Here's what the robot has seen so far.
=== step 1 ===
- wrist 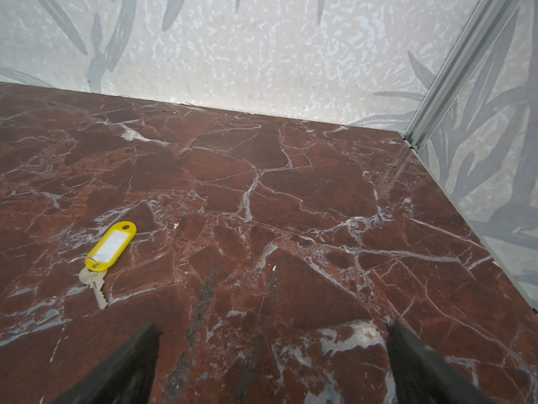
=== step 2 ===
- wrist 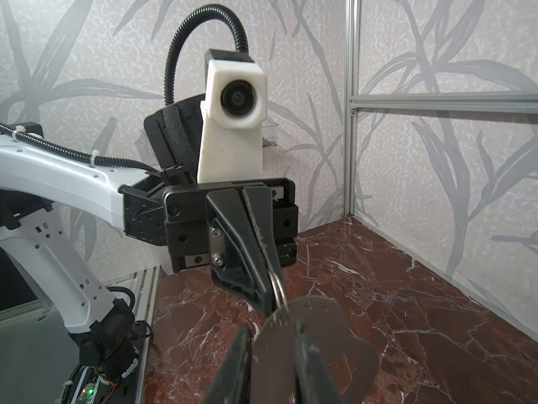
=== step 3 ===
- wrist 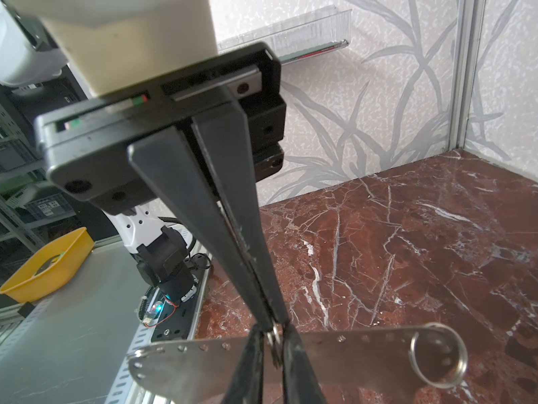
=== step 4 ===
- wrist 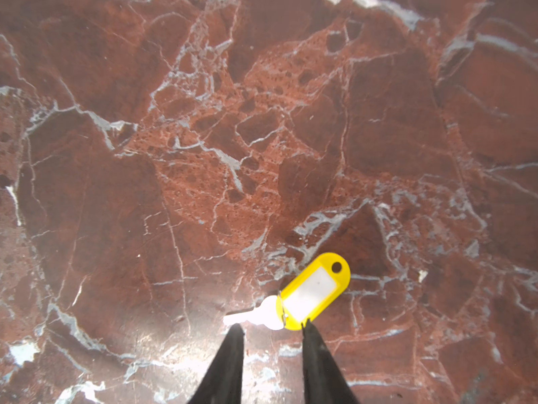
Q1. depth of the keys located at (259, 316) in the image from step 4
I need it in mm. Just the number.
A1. 133

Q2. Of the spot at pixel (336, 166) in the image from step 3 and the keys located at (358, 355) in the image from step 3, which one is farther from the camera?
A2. spot at pixel (336, 166) in the image from step 3

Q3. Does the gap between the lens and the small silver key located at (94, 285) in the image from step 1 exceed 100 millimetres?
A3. yep

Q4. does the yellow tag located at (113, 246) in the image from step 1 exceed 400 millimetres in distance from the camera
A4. nope

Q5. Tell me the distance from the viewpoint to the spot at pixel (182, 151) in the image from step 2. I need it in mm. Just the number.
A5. 216

